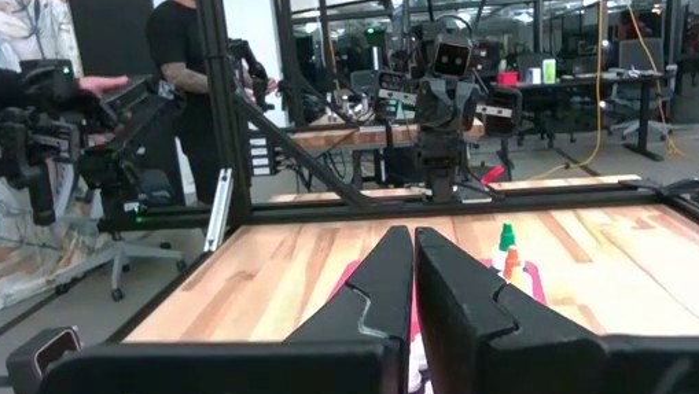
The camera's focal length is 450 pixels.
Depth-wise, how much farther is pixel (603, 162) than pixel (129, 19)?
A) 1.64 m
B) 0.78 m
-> B) 0.78 m
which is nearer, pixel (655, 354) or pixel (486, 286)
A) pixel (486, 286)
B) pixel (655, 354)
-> B) pixel (655, 354)
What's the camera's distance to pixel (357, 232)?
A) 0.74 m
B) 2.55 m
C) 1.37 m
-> A) 0.74 m
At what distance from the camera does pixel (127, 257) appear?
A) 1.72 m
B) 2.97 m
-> B) 2.97 m
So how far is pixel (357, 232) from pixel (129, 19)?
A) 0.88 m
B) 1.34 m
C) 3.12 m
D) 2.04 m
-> C) 3.12 m
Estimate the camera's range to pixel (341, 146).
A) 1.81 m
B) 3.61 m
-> A) 1.81 m
